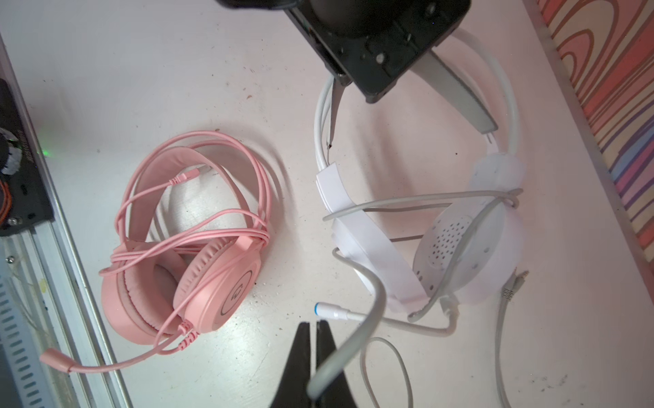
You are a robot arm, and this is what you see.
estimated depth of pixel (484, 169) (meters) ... 0.206
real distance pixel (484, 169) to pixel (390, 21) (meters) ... 0.154
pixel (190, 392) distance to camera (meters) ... 0.309
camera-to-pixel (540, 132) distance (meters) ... 0.319
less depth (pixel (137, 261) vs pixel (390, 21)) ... pixel (390, 21)
